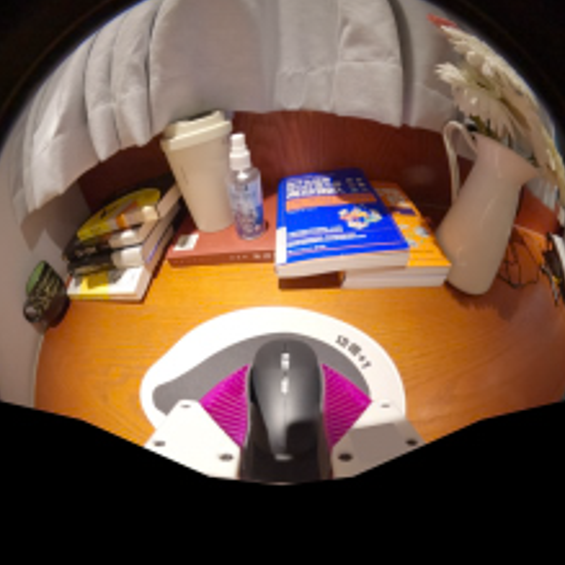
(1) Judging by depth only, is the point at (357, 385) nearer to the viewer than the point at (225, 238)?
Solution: yes
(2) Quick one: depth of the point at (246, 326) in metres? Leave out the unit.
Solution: 0.239
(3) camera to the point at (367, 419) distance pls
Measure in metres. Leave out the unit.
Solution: 0.084
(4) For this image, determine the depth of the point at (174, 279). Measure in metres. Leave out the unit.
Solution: 0.291
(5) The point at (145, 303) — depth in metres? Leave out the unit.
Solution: 0.267
